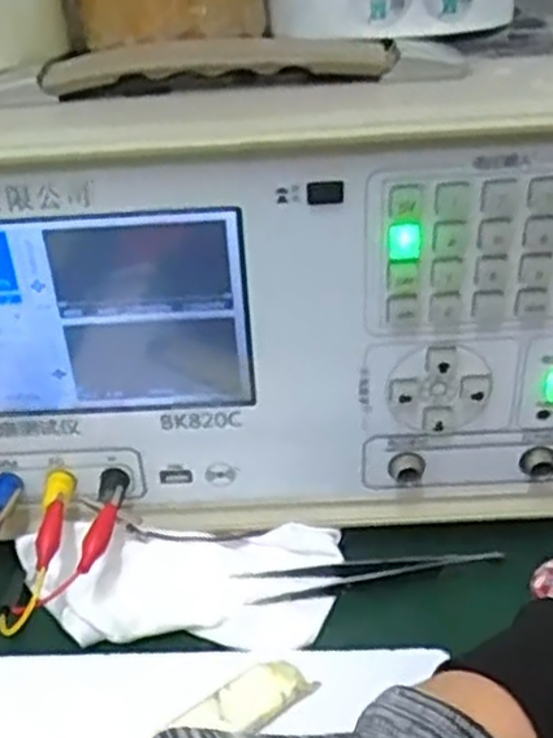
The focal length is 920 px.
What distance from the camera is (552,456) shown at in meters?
0.413

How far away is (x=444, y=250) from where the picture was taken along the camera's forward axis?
357 millimetres

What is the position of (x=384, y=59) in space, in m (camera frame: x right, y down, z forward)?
(0.042, -0.121, 0.375)

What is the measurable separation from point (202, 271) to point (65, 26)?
0.470 feet

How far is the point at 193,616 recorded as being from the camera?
0.391 metres

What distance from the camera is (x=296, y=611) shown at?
392 millimetres

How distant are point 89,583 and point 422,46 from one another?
0.265 meters

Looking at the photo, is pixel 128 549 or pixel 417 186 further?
pixel 128 549

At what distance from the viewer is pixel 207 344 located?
1.265 ft

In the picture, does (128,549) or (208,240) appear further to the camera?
(128,549)

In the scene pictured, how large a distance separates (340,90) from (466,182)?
0.066 m

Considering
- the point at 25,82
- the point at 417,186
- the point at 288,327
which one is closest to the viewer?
the point at 417,186

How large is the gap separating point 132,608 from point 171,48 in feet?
0.765

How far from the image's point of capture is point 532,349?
38.4 centimetres

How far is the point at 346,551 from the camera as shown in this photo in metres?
0.415

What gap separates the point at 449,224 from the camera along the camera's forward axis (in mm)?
354

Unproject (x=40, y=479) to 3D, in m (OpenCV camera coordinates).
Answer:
(-0.109, 0.051, 0.420)

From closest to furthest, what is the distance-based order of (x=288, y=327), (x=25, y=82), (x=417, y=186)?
(x=417, y=186) → (x=25, y=82) → (x=288, y=327)

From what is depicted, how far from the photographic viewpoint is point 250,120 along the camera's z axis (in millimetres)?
345

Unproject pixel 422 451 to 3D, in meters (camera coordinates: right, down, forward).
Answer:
(0.065, 0.037, 0.412)

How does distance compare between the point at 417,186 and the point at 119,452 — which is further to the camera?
the point at 119,452

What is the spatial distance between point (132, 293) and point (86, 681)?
156 millimetres

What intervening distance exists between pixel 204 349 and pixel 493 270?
120mm
